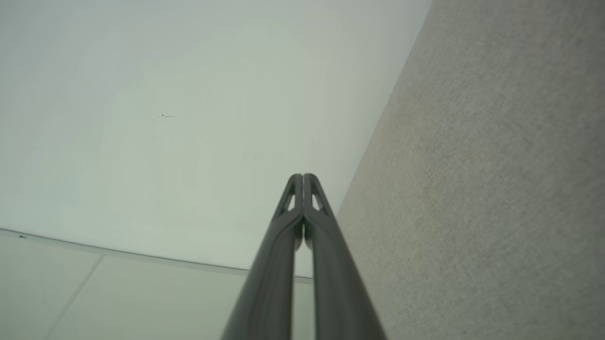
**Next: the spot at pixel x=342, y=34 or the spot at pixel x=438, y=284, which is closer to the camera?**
The spot at pixel x=438, y=284

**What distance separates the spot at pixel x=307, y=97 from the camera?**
About 23.0 inches

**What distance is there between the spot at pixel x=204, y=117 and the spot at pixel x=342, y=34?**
About 15.4 inches

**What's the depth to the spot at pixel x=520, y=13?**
About 6.3 inches

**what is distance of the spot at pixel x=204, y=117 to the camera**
About 23.9 inches

